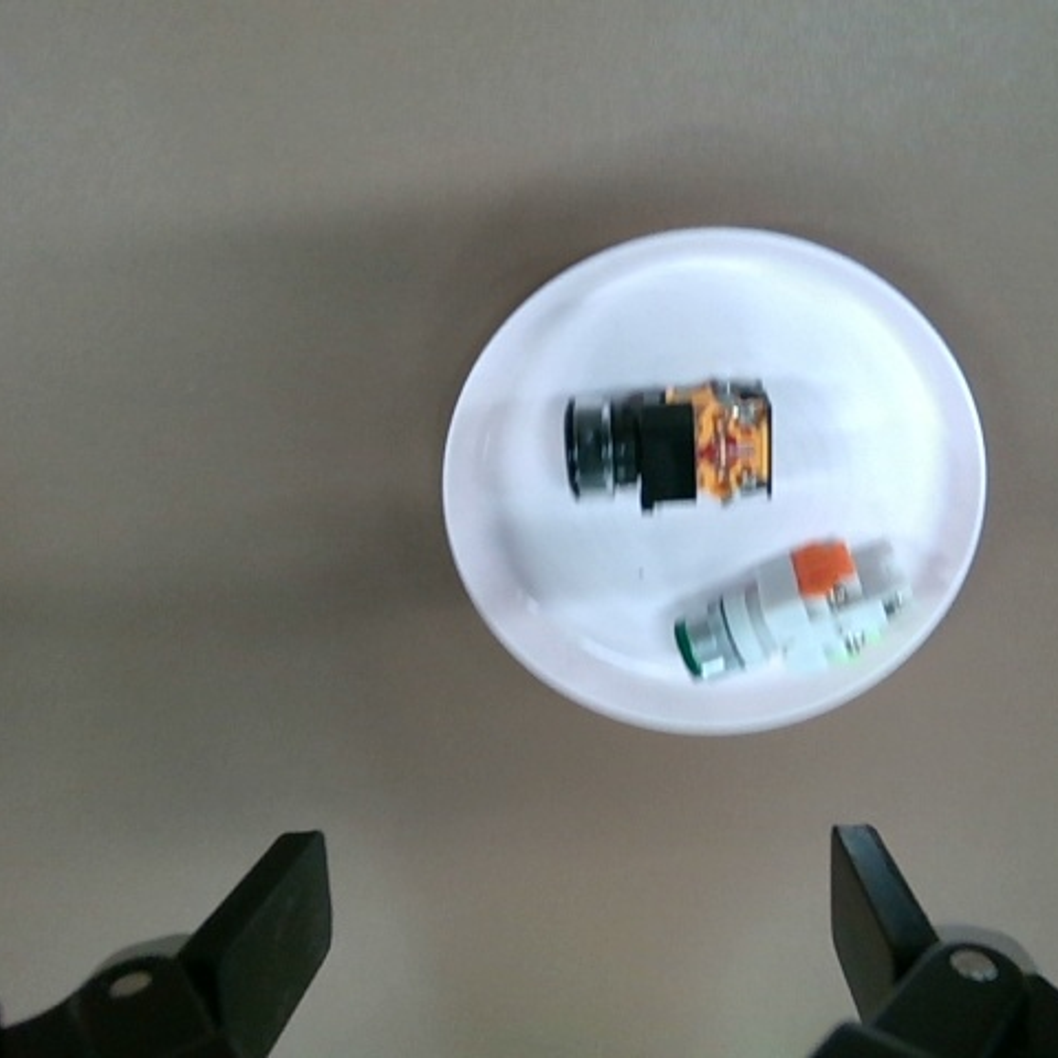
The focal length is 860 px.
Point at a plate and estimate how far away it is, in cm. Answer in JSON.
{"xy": [567, 333], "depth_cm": 28.2}
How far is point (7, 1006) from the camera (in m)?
0.445
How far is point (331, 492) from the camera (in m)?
0.316
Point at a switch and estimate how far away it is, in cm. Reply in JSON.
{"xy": [668, 444], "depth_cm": 27.1}
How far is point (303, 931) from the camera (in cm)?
13.8
